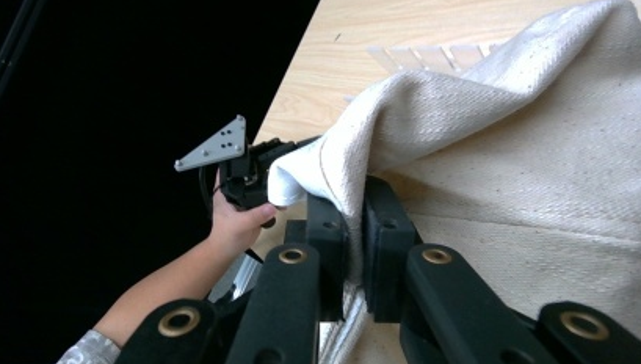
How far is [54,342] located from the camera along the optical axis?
1119 millimetres

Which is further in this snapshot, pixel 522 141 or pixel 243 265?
pixel 243 265

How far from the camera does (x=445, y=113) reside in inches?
3.81

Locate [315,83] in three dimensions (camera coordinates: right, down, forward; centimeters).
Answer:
(-0.8, -16.4, 56.9)

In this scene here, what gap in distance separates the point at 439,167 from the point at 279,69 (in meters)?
1.175

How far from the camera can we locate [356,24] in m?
0.541

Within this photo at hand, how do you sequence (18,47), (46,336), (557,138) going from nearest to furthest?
(557,138), (18,47), (46,336)

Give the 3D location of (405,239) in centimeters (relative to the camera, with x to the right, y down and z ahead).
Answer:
(1.9, 1.3, 7.7)

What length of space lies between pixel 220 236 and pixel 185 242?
0.939 m

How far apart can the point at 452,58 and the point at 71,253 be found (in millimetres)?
1207

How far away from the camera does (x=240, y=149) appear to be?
0.346m

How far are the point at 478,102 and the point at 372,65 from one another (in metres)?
0.414

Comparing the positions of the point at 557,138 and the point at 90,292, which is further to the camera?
the point at 90,292

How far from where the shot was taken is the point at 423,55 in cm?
37.2

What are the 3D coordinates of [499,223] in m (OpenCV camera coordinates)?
(0.078, 0.018, 0.150)

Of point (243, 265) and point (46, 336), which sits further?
point (243, 265)

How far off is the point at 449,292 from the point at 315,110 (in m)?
0.504

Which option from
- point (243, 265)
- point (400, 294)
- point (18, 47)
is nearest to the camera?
point (400, 294)

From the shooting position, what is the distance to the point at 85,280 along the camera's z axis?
1.110 meters

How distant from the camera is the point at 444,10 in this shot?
1.392 ft

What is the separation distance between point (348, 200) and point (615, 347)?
5.7 centimetres

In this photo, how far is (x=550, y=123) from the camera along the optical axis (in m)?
0.140

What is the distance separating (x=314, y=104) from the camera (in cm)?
55.3
